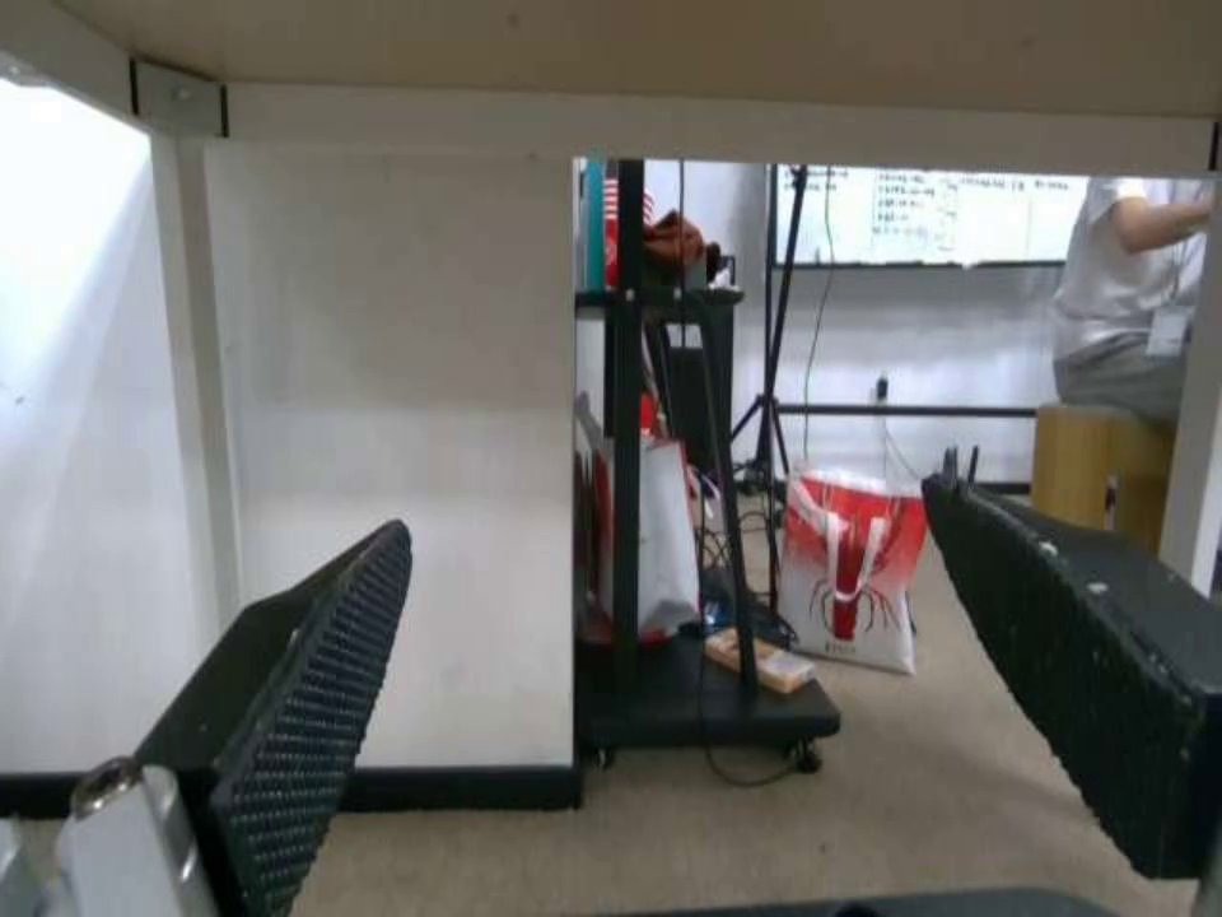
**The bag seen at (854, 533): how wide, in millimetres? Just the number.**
256

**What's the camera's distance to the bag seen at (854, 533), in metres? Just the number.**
1.283

